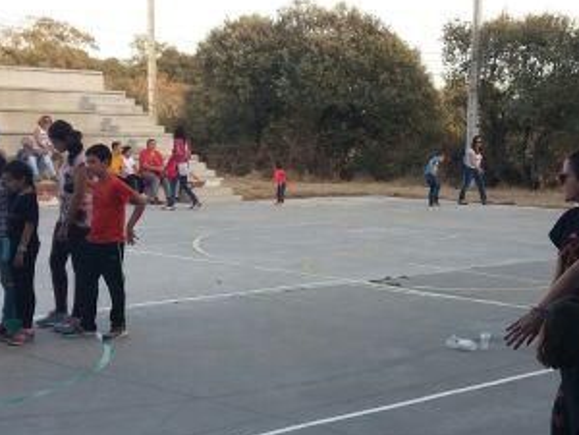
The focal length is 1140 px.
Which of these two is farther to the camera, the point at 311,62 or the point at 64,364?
the point at 311,62

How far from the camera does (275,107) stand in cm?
4416

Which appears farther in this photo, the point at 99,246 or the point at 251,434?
the point at 99,246

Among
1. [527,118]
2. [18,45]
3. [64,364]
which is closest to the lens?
[64,364]

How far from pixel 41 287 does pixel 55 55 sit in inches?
1866

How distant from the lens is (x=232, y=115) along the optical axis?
4432cm

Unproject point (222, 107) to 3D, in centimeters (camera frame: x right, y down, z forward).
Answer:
(-253, -423, 4422)

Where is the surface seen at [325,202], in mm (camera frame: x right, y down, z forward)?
(964, -405, 30193)

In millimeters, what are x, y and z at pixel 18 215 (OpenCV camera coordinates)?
(-2395, -12, 10255)

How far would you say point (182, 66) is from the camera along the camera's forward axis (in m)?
65.3

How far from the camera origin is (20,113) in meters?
32.2

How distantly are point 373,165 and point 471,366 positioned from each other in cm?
3415

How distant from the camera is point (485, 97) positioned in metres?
40.2

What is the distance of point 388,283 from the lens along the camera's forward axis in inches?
555

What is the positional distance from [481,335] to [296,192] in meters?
22.7

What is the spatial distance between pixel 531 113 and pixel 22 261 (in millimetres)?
30339

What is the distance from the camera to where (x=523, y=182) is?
3962 cm

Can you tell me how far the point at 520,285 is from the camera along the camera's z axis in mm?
14170

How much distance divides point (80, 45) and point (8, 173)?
53615mm

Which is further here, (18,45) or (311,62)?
(18,45)

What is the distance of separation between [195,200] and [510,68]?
636 inches

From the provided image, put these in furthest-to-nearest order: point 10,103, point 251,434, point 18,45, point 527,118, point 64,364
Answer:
1. point 18,45
2. point 527,118
3. point 10,103
4. point 64,364
5. point 251,434

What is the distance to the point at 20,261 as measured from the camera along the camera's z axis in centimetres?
1013
